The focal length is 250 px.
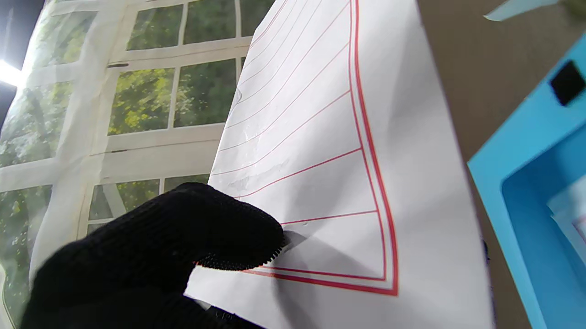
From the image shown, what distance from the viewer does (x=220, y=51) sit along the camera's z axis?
2.364 feet

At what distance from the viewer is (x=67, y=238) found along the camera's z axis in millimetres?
595

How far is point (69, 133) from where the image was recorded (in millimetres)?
727

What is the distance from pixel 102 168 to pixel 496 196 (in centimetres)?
81.0

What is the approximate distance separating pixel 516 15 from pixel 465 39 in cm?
9.5

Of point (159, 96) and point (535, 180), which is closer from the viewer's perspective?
point (535, 180)

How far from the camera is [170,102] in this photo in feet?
2.24

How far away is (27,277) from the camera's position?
0.57m

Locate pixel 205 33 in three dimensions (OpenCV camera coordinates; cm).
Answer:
(-24.6, -43.0, 75.9)

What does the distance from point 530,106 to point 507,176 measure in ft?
0.22

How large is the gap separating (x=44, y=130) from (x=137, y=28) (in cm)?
42.9

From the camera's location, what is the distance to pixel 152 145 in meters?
0.64

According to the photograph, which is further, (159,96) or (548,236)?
(159,96)

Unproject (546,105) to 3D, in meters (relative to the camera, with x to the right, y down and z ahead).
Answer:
(0.193, -0.052, 0.182)

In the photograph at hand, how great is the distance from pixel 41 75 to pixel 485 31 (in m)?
1.21

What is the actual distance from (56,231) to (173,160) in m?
0.34

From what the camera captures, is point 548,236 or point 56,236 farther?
point 56,236

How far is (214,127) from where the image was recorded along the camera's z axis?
62.3 centimetres

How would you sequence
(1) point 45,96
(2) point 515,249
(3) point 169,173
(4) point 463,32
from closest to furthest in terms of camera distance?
(2) point 515,249, (4) point 463,32, (3) point 169,173, (1) point 45,96

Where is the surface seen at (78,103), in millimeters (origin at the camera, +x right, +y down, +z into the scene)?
(-633, -217, 754)

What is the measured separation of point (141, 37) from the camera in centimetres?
80.0

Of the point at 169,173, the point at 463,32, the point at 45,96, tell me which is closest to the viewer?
the point at 463,32

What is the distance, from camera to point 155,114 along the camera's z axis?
67.6 centimetres
